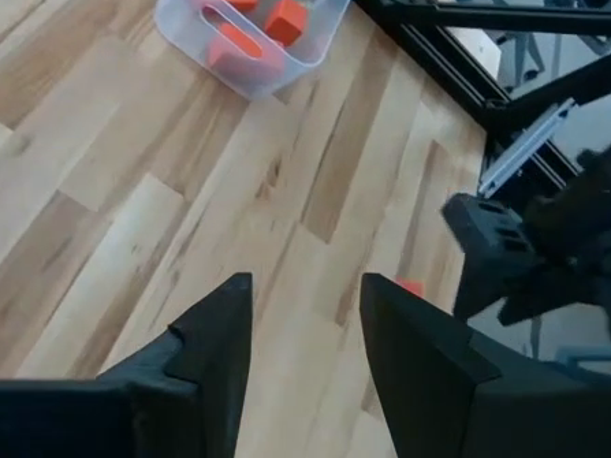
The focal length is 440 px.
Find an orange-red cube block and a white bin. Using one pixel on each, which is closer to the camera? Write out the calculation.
Orange-red cube block: at (287, 18), depth ≈ 42.4 cm
White bin: at (186, 29), depth ≈ 36.3 cm
Compare the depths: 36.3 < 42.4
Closer to the camera: white bin
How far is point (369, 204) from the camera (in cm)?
46.4
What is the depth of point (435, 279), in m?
0.488
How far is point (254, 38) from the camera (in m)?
0.340
